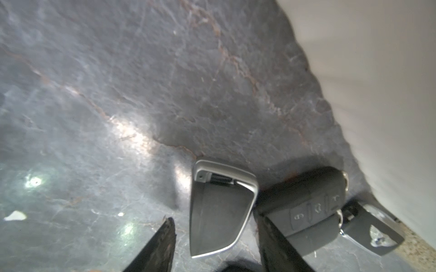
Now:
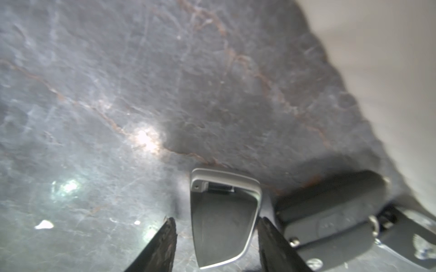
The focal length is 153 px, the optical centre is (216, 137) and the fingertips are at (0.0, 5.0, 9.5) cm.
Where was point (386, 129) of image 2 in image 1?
[353, 134]
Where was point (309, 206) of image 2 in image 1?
[285, 199]
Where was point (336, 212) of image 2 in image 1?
[306, 205]
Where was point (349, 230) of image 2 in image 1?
[320, 222]
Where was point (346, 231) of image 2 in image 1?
[318, 223]
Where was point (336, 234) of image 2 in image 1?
[310, 226]
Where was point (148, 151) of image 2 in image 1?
[137, 142]
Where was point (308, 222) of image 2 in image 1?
[282, 213]
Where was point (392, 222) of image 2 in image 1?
[354, 215]
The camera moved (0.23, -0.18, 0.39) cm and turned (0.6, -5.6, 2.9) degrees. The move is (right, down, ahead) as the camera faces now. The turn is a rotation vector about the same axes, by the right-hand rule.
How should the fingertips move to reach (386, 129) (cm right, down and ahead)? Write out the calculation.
Match in image 1: (353, 134)
Lens distortion: small
Without the rotation = (353, 134) rotated by (-0.6, 5.6, -2.9) degrees = (382, 127)
Parallax in x = 382 − 386 = -4 px, too small to triangulate
Depth ≈ 8.6 cm
Right of the camera = (x − centre x) × depth ÷ focal length = (386 − 216) × 8.6 ÷ 153 = 9.6 cm
Down from the camera = (y − centre y) × depth ÷ focal length = (129 − 137) × 8.6 ÷ 153 = -0.4 cm
Offset = (right, down, depth) − fingertips = (9.6, -0.4, 8.6) − (0.0, 5.0, 9.5) = (9.6, -5.4, -0.9) cm
Is that point where the fingertips would close? no
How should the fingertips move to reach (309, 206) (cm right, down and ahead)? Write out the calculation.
Match in image 1: (285, 199)
Lens distortion: small
Without the rotation = (285, 199) rotated by (-0.6, 5.6, -2.9) degrees = (308, 200)
Parallax in y = 200 − 206 = -6 px, too small to triangulate
Depth ≈ 8.7 cm
Right of the camera ≈ 5.3 cm
Down from the camera ≈ 3.7 cm
Offset = (right, down, depth) − fingertips = (5.3, 3.7, 8.7) − (0.0, 5.0, 9.5) = (5.3, -1.3, -0.8) cm
Is that point where the fingertips would close? no
